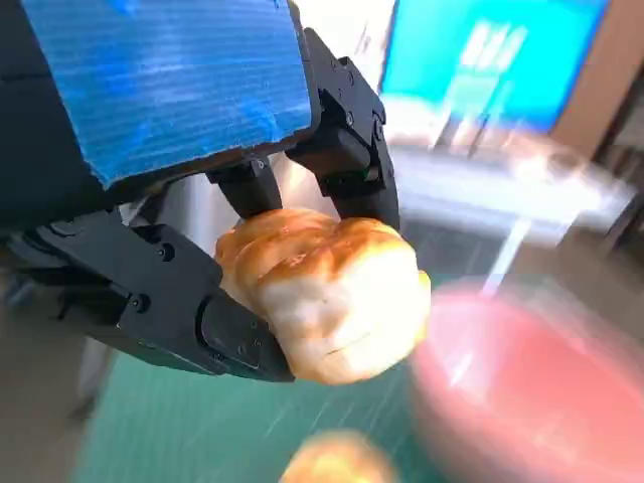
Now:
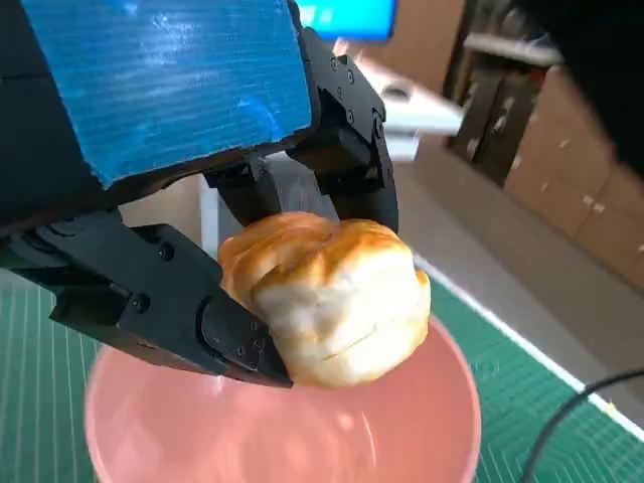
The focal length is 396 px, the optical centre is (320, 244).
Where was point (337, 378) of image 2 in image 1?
moved
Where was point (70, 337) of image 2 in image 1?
hidden
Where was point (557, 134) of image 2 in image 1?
out of view
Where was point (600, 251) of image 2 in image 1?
out of view
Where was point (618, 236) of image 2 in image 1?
out of view
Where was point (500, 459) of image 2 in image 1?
out of view
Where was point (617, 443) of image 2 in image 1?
out of view
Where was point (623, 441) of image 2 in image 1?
out of view
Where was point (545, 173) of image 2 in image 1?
out of view
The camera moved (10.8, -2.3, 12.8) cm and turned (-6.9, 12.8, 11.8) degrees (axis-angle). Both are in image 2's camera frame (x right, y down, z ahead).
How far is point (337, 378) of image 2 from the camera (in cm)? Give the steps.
Same point in image 1: it moved, so can't triangulate
Estimated depth ≈ 11.5 cm
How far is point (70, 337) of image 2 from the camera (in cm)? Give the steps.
Same point in image 1: hidden, so can't triangulate
Estimated depth ≈ 32.3 cm
